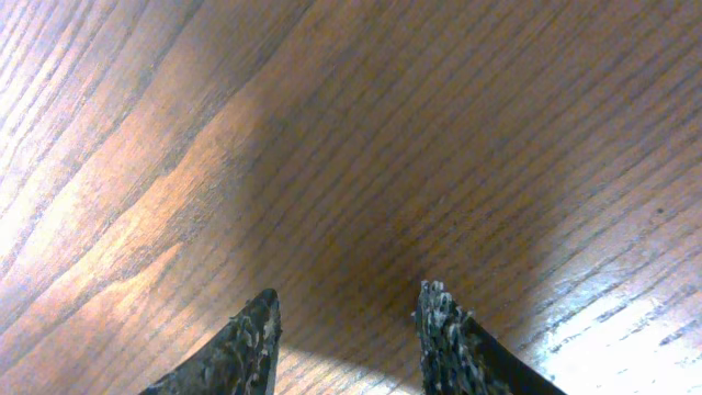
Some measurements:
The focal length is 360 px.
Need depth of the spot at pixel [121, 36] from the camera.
12.3 centimeters, roughly.
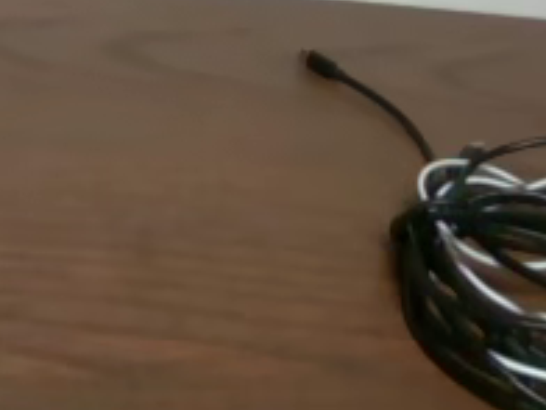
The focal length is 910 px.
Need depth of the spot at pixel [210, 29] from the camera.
54.8 centimeters, roughly.
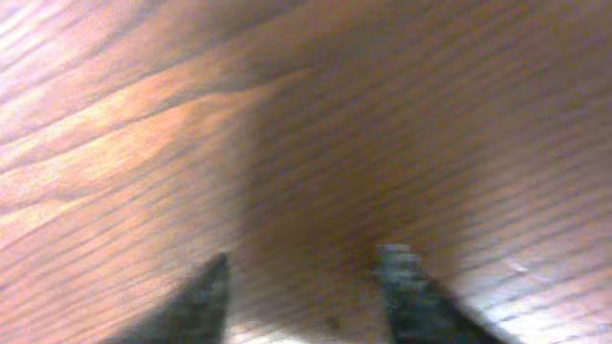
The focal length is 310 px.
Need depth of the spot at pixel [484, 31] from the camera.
9.2 centimeters, roughly.
